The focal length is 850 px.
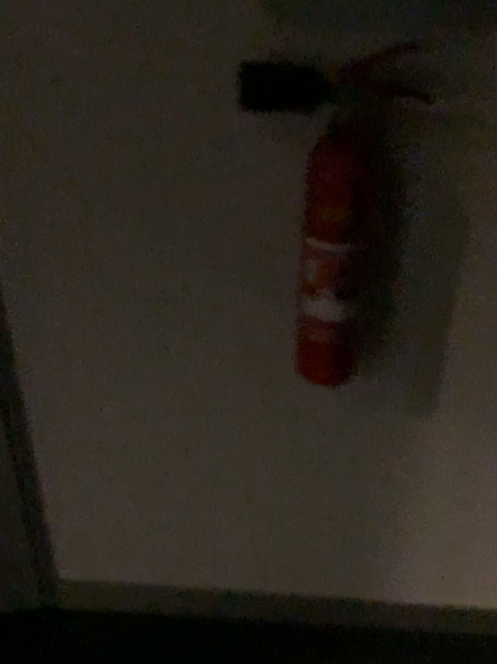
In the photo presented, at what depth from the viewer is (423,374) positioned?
4.97ft

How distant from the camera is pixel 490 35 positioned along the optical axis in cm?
122

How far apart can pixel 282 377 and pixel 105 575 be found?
65cm

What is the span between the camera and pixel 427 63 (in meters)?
1.25

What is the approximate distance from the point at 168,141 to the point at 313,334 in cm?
38

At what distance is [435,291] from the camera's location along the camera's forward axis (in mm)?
1429

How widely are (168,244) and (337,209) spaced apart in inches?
12.3

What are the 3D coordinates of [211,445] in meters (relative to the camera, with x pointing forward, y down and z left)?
(1.64, 0.22, 0.07)

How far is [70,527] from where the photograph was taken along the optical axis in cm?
178

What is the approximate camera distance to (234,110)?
1300 mm

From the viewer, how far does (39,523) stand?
178cm

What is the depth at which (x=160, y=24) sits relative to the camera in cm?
124

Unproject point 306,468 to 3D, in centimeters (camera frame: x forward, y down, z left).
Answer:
(165, 27, -11)

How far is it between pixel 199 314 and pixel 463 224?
0.47 metres

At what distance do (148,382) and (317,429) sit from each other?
1.08ft

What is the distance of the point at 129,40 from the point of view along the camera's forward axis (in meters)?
1.26

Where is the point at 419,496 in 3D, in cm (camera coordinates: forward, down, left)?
(167, 33, -34)
